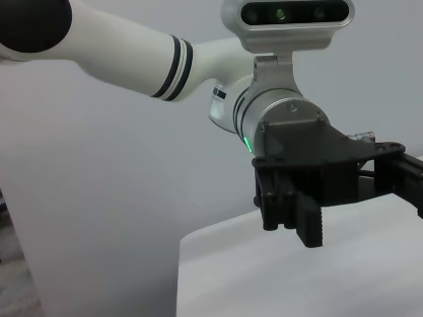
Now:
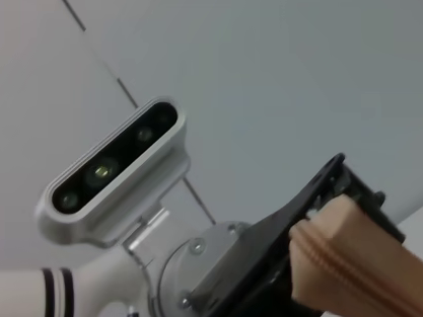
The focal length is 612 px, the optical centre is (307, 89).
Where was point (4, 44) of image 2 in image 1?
out of view
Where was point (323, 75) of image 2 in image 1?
[407, 3]
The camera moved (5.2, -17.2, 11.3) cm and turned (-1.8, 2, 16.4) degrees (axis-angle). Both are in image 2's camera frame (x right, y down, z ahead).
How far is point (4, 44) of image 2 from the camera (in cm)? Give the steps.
In image 1: out of view, so can't triangulate
Depth by eye ≈ 71.4 cm
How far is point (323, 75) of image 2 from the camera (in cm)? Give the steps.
In image 1: (407, 3)
Lens distortion: small
Corrected for the turn = (407, 3) rotated by (1.8, -2, -16.4) degrees = (355, -38)
Parallax in y = -38 - 75 = -113 px
Pixels from centre = -38 - 89 = -127 px
Depth = (focal length * move down - pixels from centre * move ahead) / parallax = (612 * (-17.2) - (-127) * 11.3) / (-113) = (-10526.4 - (-1435.1)) / (-113) = -9091.3 / (-113) = 80.5 cm
